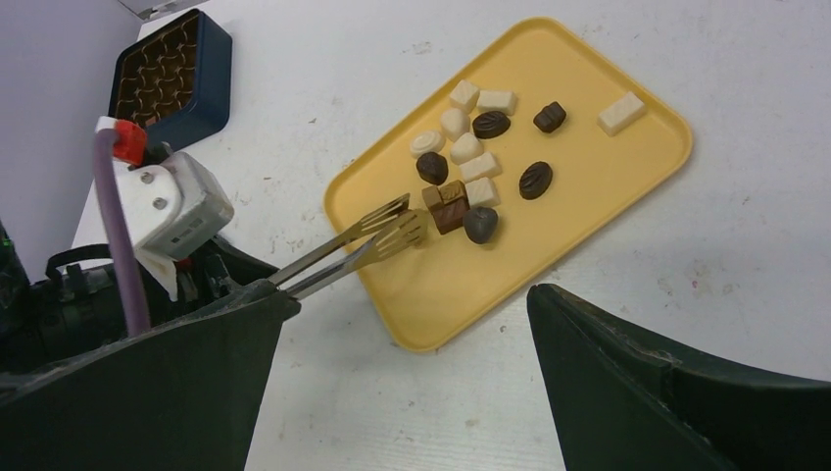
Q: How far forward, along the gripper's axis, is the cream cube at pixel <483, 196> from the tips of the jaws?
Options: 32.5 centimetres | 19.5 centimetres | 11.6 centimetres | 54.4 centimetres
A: 19.5 centimetres
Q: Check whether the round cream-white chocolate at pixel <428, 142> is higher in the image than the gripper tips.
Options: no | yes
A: yes
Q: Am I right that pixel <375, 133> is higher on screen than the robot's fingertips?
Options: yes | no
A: yes
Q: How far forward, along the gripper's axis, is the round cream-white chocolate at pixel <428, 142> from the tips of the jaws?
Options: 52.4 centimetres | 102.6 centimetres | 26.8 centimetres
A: 26.8 centimetres
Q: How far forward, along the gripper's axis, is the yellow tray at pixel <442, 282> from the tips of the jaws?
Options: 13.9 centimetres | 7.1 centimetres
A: 13.9 centimetres
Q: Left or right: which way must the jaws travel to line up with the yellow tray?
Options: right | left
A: right
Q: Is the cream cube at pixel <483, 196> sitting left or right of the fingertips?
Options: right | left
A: right
